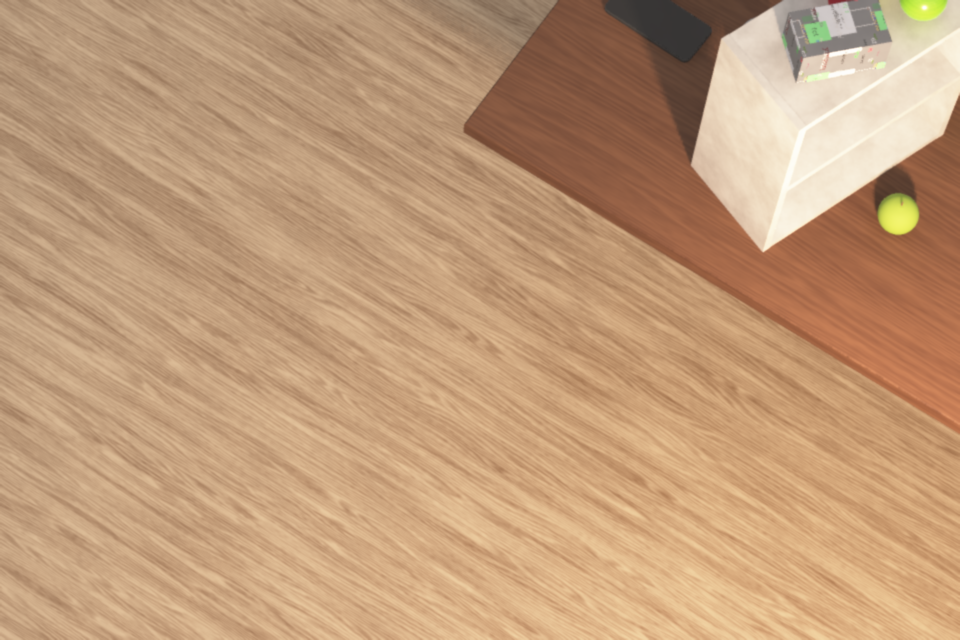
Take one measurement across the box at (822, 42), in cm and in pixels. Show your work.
Physical span ≈ 14.2 cm
Endpoints: (785, 49), (888, 30)
Span in pixels = √((888 - 785)² + (49 - 30)²) = 105 px
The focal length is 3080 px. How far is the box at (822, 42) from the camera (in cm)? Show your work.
Distance = focal length × physical span / span in pixels = 3080 × 14.2 / 105 = 416.5 cm
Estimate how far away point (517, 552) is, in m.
5.130
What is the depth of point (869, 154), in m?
4.616
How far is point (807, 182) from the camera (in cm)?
459.1
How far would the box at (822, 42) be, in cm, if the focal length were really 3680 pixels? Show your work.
Distance = focal length × physical span / span in pixels = 3680 × 14.2 / 105 = 497.7 cm
